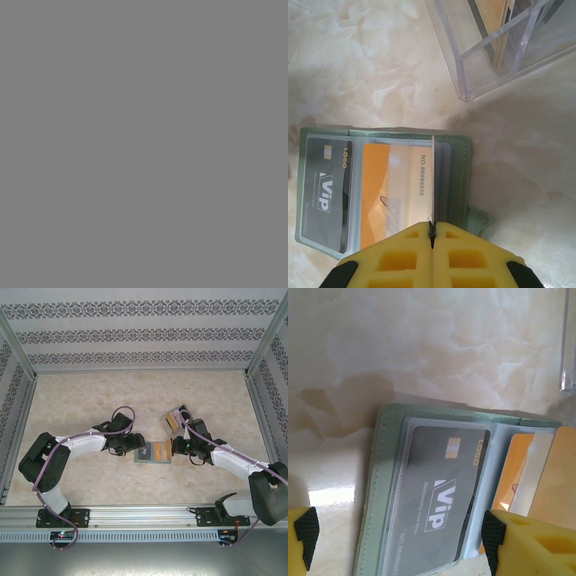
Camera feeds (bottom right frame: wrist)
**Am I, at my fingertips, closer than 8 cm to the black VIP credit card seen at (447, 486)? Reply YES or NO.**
YES

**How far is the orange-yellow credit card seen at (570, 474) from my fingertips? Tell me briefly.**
About 13.7 cm from the orange-yellow credit card seen at (570, 474).

